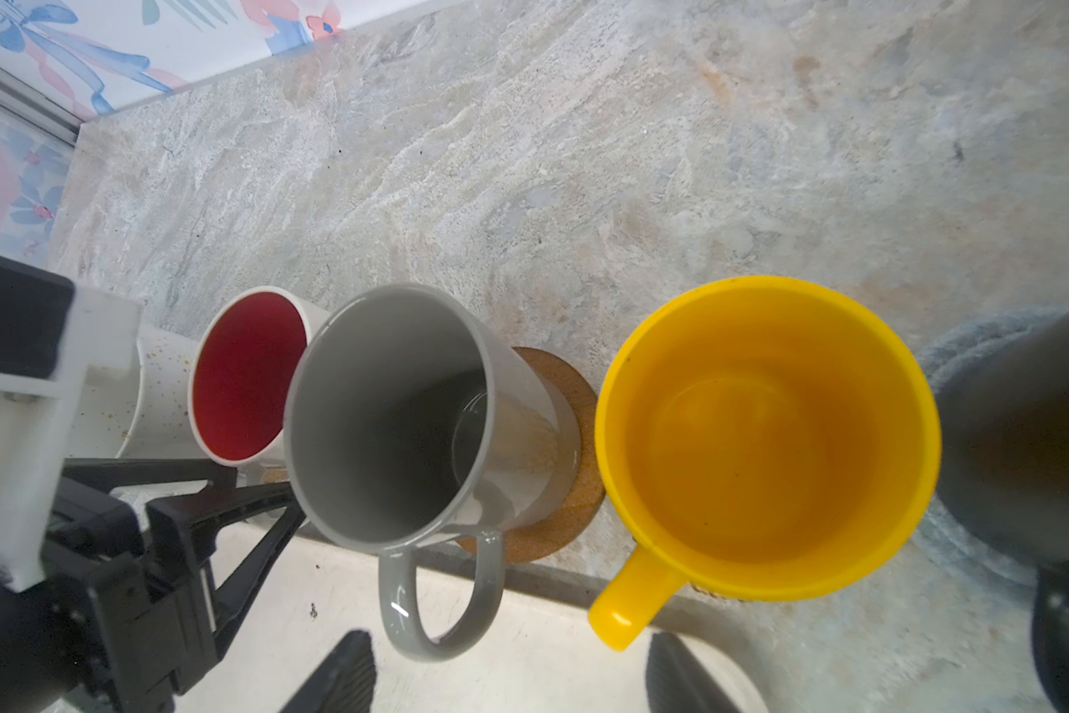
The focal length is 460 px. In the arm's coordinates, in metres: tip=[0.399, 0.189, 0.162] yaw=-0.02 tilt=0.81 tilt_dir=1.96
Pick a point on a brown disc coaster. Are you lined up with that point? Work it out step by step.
Brown disc coaster: pixel (532, 541)
Where the gripper would land if lowered straight down: (618, 578)
Gap right in the image ≈ -0.041 m
Gap up in the image ≈ 0.017 m
Image right, in the arm's axes = (cos(yaw), sin(yaw)) = (cos(-0.02), sin(-0.02)) = (1.000, -0.020)
Image up, in the arm's axes = (-sin(yaw), cos(yaw)) = (0.020, 1.000)
Move = gap right · image right + gap up · image up = -0.041 · (1.000, -0.020) + 0.017 · (0.020, 1.000) = (-0.041, 0.018) m
Goal = tip + move = (0.399, 0.189) + (-0.041, 0.018) = (0.358, 0.207) m
Distance to move = √((-0.041)² + 0.018²) = 0.045 m
Lined up (within 0.02 m)? 0.045 ≥ 0.02, so no
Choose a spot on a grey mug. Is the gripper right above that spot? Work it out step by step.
Grey mug: pixel (432, 441)
Where the gripper would land if lowered straight down: (618, 578)
Gap right in the image ≈ -0.084 m
Gap up in the image ≈ 0.063 m
Image right, in the arm's axes = (cos(yaw), sin(yaw)) = (cos(-0.02), sin(-0.02)) = (1.000, -0.020)
Image up, in the arm's axes = (-sin(yaw), cos(yaw)) = (0.020, 1.000)
Move = gap right · image right + gap up · image up = -0.084 · (1.000, -0.020) + 0.063 · (0.020, 1.000) = (-0.083, 0.065) m
Goal = tip + move = (0.399, 0.189) + (-0.083, 0.065) = (0.316, 0.254) m
Distance to move = √((-0.083)² + 0.065²) = 0.105 m
Lined up (within 0.02 m)? 0.105 ≥ 0.02, so no
